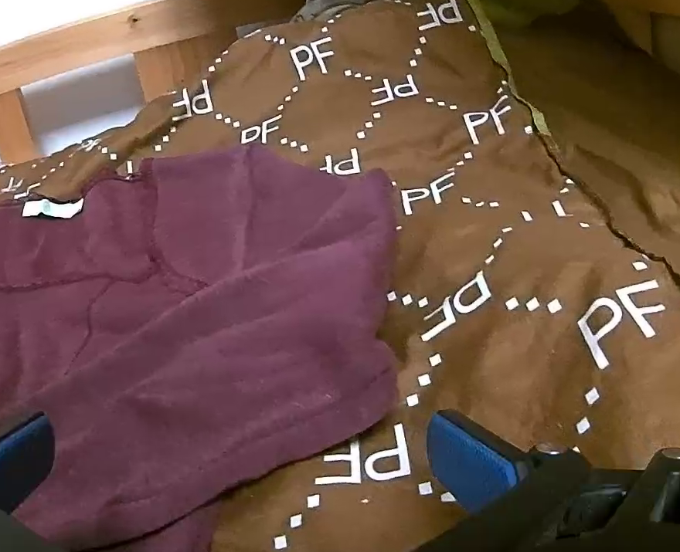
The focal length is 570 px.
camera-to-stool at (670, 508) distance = Can't see any stool.
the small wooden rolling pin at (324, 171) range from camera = No small wooden rolling pin in this image.
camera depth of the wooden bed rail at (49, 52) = 55cm.
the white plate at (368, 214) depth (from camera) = Not in view.
